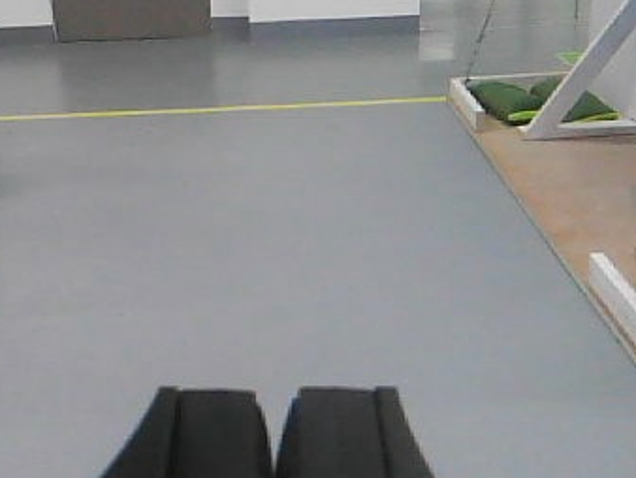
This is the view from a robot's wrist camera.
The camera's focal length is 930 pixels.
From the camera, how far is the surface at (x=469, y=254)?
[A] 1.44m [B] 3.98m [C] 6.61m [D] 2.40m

D

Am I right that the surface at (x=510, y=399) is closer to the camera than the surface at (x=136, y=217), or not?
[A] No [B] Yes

B

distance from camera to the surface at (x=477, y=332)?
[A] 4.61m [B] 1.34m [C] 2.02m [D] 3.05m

C

